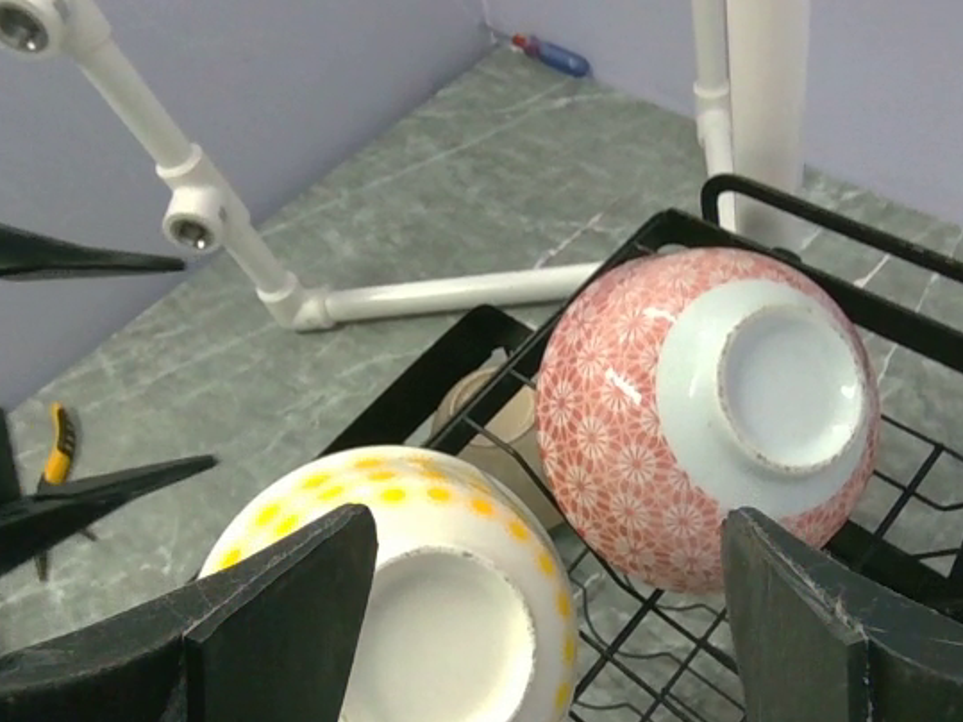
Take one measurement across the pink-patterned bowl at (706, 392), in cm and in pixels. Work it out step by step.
Actual size ≈ 10.1 cm
Opposite edges: (550, 483), (860, 341)
Apparent size = √((860 − 550)² + (483 − 341)²) = 341 px
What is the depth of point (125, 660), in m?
0.072
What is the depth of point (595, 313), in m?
0.235
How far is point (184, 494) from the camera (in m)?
0.589
